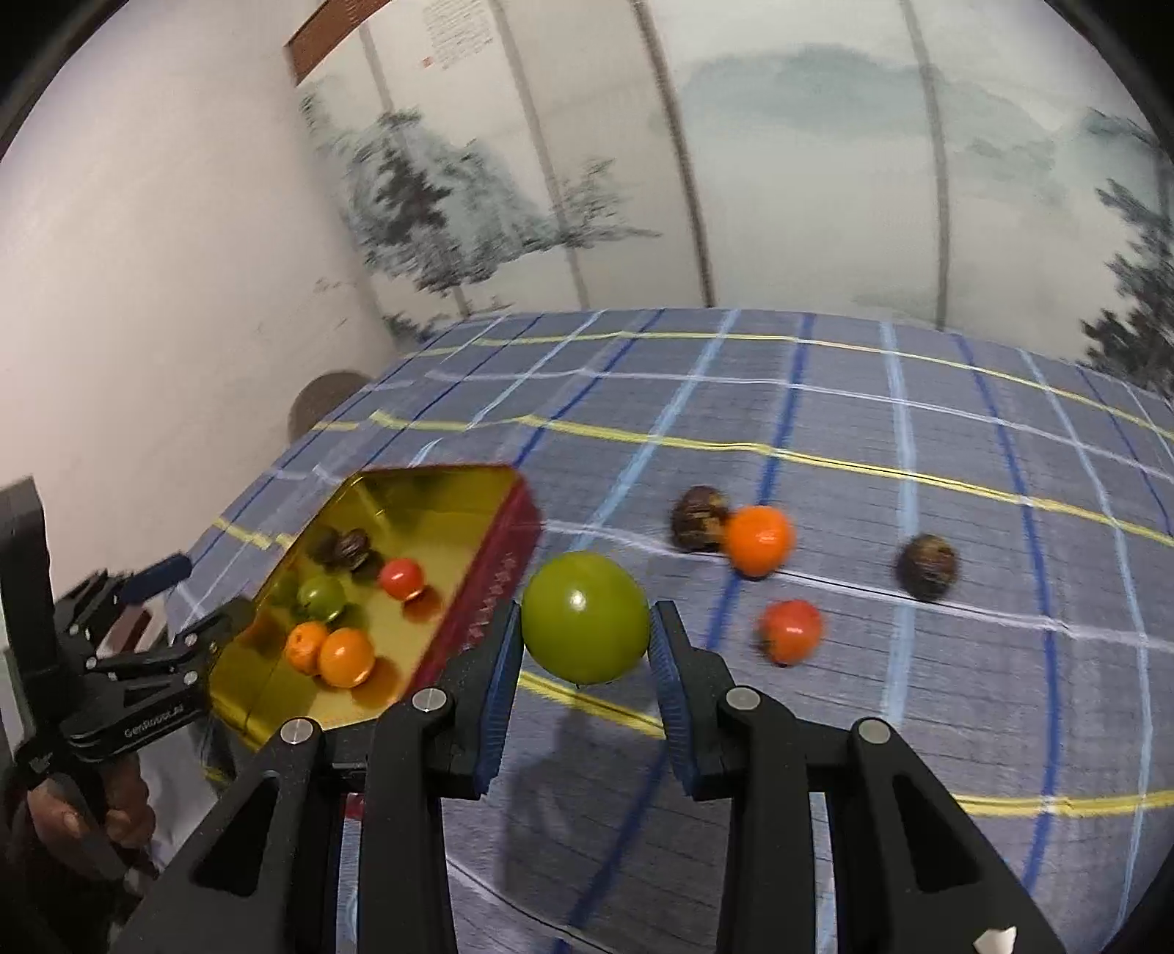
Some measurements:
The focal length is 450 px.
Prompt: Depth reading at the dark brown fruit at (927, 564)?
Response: 18.9 cm.

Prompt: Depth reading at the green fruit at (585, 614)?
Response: 10.8 cm.

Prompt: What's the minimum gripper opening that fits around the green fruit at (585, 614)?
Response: 3.5 cm.

